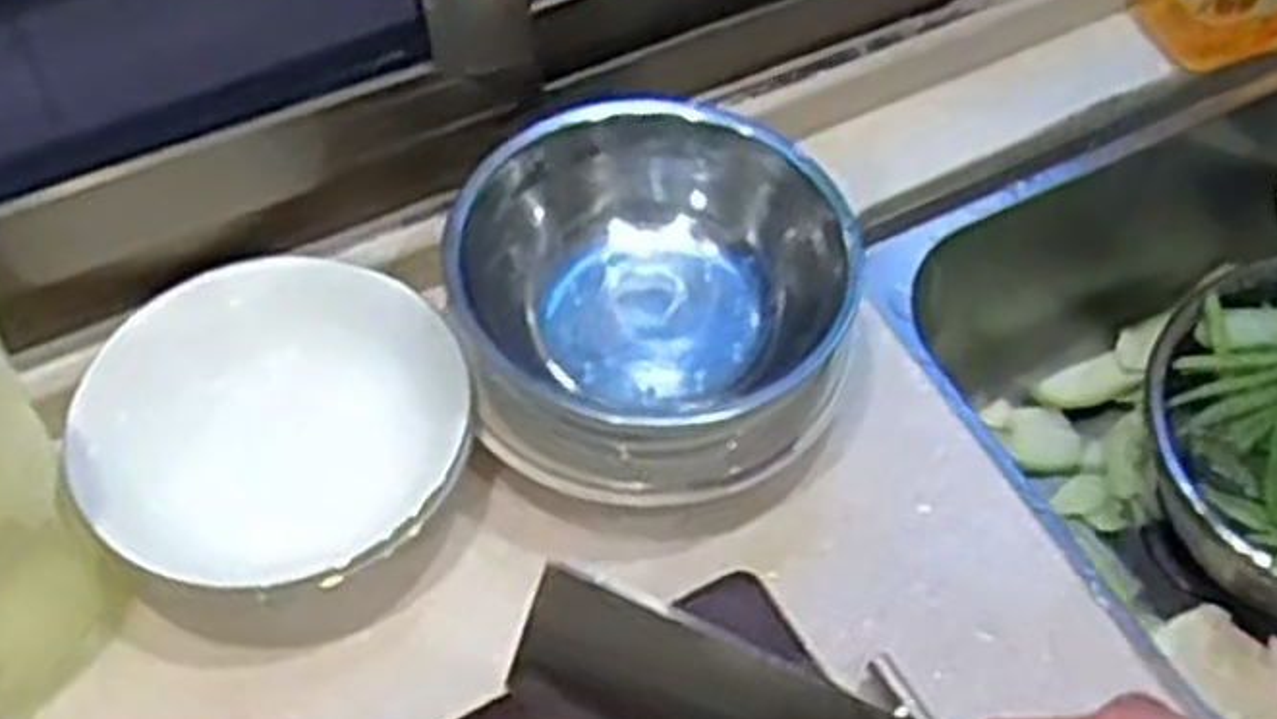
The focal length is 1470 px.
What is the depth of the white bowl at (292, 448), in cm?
68.3
